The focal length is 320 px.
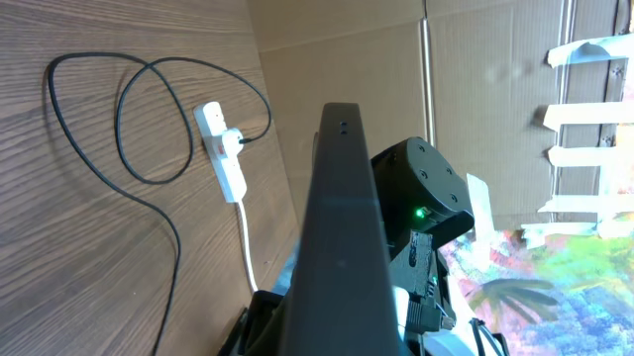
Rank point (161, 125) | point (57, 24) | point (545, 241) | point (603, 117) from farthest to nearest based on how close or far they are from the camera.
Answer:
point (545, 241) → point (603, 117) → point (161, 125) → point (57, 24)

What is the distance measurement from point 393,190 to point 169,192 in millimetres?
429

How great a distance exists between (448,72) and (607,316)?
911 mm

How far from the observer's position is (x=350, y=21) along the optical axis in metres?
0.811

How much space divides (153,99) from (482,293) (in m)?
1.092

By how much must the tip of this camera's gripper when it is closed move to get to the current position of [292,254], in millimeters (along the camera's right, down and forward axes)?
(-77, 201, 899)

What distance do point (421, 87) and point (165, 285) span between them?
72.8 cm

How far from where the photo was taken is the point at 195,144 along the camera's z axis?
1.932ft

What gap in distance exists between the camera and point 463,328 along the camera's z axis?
290 millimetres

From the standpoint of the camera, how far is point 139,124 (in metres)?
0.467

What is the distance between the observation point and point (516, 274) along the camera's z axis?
99.4 centimetres

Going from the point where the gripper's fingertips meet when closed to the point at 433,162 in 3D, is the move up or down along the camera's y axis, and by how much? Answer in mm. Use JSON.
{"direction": "up", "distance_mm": 44}

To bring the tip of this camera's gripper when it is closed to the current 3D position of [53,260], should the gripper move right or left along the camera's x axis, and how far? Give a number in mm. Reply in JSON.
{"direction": "left", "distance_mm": 281}

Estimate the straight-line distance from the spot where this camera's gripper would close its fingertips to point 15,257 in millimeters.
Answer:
363

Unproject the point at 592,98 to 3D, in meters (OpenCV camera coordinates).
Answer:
(0.660, -0.193, 0.764)

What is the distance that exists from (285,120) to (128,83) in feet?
1.749

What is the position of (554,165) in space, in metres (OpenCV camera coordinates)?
(0.623, -0.034, 0.840)

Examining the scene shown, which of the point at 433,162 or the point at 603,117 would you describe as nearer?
the point at 433,162

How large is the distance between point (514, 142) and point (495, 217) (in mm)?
224

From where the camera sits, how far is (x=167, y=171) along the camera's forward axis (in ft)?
1.686

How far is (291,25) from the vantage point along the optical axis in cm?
84.6

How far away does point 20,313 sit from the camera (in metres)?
0.309

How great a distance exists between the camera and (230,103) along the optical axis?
0.718 metres

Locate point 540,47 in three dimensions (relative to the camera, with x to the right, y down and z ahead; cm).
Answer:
(52.2, -30.7, 74.8)

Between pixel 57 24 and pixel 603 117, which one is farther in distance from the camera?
pixel 603 117

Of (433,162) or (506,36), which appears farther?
(506,36)

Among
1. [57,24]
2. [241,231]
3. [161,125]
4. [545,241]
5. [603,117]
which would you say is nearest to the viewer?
[57,24]
